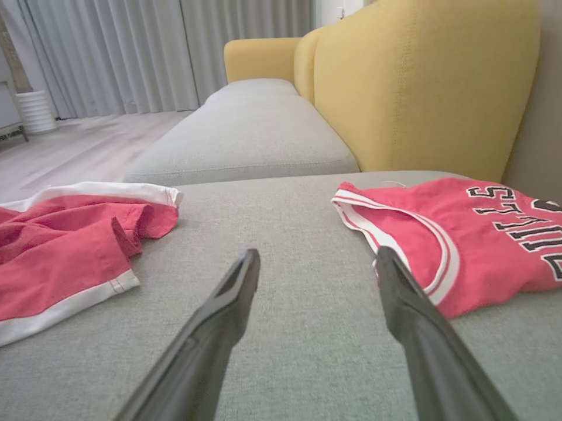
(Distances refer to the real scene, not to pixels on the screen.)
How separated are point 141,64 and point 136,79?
184 millimetres

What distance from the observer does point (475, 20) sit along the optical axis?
19.06 inches

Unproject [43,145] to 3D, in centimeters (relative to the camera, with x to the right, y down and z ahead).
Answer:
(-197.4, -53.8, 260.9)

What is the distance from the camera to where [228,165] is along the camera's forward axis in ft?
2.209

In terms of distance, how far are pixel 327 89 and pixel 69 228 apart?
3.570 ft

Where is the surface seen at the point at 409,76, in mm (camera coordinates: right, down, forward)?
(241, -252, 535)

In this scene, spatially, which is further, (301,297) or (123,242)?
(123,242)

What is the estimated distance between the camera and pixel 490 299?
0.197m

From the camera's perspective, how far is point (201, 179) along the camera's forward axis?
0.671 metres

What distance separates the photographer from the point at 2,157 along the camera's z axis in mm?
2332

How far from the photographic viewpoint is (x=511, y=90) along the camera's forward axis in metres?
0.529

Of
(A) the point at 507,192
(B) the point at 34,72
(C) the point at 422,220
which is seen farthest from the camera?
(B) the point at 34,72

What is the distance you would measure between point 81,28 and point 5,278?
4.134 metres

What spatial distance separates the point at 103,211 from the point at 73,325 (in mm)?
126

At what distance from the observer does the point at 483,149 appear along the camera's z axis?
0.586 meters

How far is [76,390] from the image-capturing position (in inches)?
7.01

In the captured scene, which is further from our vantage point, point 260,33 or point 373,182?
point 260,33

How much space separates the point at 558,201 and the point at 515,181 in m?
0.113

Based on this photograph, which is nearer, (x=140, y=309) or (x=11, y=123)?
(x=140, y=309)

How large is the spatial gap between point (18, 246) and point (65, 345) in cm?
11.3

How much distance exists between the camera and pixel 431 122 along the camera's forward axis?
561 millimetres

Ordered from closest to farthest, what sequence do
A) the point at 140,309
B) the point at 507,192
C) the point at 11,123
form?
the point at 140,309 < the point at 507,192 < the point at 11,123

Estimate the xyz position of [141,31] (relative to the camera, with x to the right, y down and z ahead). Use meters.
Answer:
(-1.495, -1.933, 3.397)
